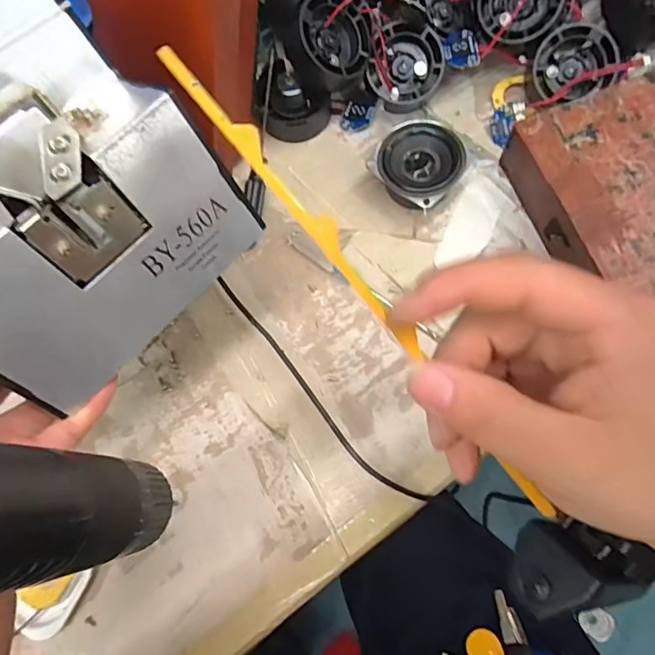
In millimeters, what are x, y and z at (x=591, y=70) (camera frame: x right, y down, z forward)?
(182, -177, 343)

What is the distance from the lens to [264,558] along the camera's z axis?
0.920ft

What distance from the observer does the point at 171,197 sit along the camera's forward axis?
0.205 metres

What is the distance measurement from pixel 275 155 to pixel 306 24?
8.5 cm

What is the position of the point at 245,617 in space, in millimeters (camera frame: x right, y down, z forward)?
(-45, 159, 272)

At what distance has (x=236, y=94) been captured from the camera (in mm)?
300

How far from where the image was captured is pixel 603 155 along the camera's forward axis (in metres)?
0.303

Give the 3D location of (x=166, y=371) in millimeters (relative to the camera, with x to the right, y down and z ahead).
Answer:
(-102, 28, 316)

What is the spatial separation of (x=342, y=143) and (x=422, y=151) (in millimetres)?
62

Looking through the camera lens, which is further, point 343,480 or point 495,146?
point 495,146

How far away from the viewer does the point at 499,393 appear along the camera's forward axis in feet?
0.465

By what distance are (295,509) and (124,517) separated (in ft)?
0.488

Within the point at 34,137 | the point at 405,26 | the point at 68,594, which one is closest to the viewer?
the point at 34,137

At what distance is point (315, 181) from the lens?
35.3 centimetres

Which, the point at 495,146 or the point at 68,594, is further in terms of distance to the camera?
the point at 495,146

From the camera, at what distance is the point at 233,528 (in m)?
0.287

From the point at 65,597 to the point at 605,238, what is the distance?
0.364 m

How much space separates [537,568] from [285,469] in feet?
0.482

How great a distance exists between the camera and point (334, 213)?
0.345m

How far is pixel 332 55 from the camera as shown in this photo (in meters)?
0.328

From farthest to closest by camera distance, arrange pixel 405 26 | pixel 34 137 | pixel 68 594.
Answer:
pixel 405 26
pixel 68 594
pixel 34 137

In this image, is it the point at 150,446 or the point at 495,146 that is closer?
the point at 150,446

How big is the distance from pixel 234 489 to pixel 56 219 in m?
0.181
